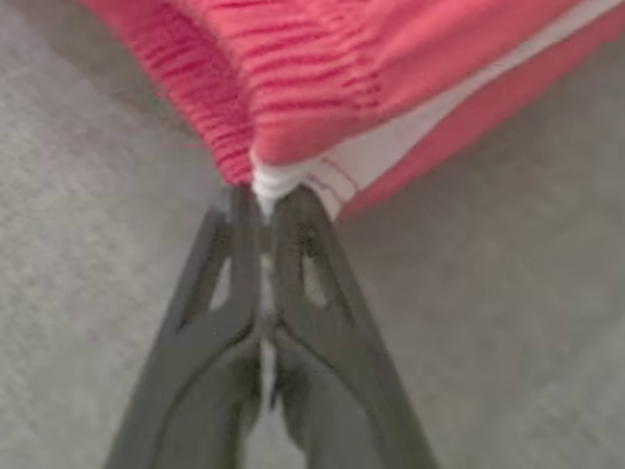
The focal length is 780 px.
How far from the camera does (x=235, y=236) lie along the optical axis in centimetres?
9.5

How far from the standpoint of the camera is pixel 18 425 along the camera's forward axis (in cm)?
12.6

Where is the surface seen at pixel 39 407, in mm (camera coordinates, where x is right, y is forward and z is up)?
(-44, 128, -28)

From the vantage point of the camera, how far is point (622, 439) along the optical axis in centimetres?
14.3

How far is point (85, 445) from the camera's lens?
0.127m

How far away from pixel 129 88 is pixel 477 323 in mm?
85

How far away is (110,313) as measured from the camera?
13.8cm

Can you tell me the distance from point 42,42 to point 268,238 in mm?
100

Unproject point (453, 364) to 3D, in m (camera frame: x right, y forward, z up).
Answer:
(0.025, 0.143, -0.023)

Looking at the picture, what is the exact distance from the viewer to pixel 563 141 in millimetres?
173

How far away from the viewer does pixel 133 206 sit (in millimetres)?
149

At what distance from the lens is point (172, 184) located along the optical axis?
152 millimetres

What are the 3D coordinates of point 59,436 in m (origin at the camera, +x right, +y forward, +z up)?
(-0.040, 0.126, -0.032)

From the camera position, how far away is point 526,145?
0.170 meters
